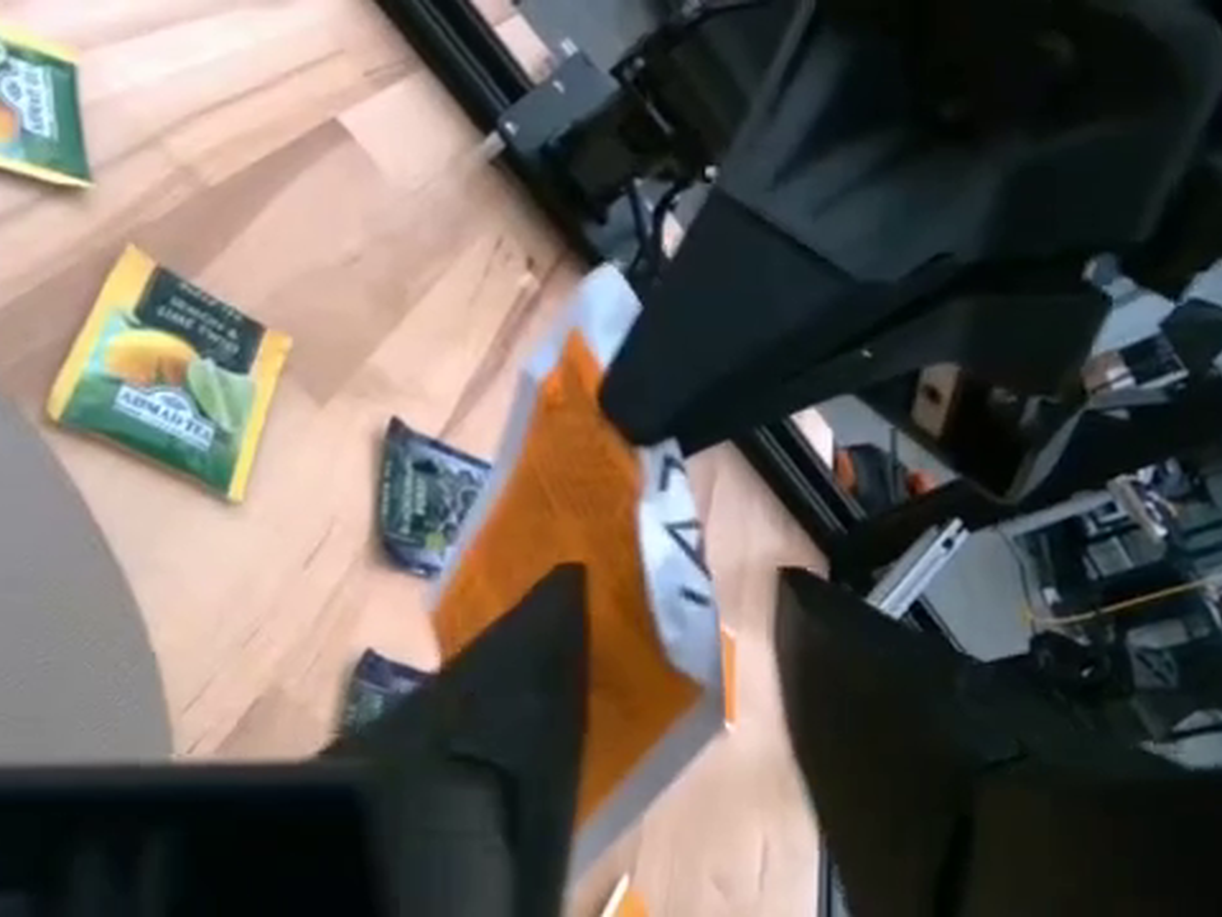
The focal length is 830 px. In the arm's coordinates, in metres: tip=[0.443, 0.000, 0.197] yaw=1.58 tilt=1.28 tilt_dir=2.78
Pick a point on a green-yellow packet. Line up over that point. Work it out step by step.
Green-yellow packet: at (171, 373)
Where the gripper would land: (686, 610)
Gap right in the image ≈ -0.037 m
Gap up in the image ≈ 0.158 m
Image right, in the arm's axes = (cos(yaw), sin(yaw)) = (cos(1.58), sin(1.58)) = (-0.009, 1.000)
Image up, in the arm's axes = (-sin(yaw), cos(yaw)) = (-1.000, -0.009)
Move = gap right * image right + gap up * image up = -0.037 * (-0.009, 1.000) + 0.158 * (-1.000, -0.009) = (-0.158, -0.038) m
Target = tip + move = (0.443, 0.000) + (-0.158, -0.038) = (0.285, -0.038) m
Distance to move = sqrt((-0.158)^2 + (-0.038)^2) = 0.163 m
Already lined up (within 0.02 m)? 0.163 >= 0.02, so no
